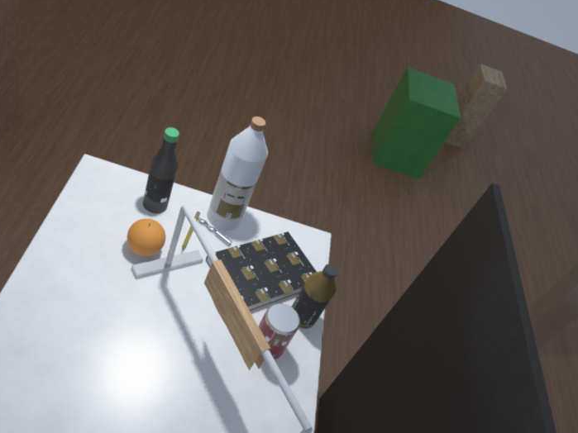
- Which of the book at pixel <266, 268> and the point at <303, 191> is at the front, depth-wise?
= book at pixel <266, 268>
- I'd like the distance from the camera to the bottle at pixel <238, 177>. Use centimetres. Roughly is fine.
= 128
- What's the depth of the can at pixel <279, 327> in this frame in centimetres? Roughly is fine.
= 113
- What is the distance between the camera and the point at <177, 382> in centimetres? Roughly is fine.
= 110
